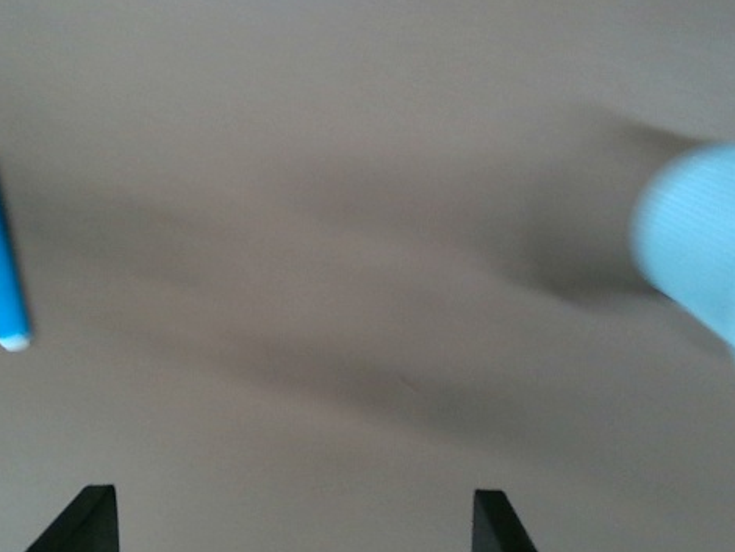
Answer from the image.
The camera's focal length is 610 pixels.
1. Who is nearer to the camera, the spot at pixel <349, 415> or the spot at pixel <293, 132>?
spot at pixel <293, 132>
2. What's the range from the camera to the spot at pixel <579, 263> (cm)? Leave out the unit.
30.8
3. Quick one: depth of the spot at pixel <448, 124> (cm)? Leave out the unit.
28.2
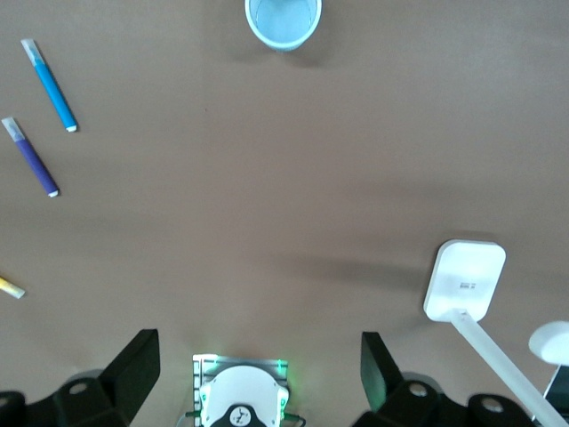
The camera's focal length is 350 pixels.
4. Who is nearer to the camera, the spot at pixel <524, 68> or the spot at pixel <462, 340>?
spot at pixel <524, 68>
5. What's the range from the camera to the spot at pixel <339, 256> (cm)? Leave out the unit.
62.5
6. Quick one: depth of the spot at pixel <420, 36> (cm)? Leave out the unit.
50.0
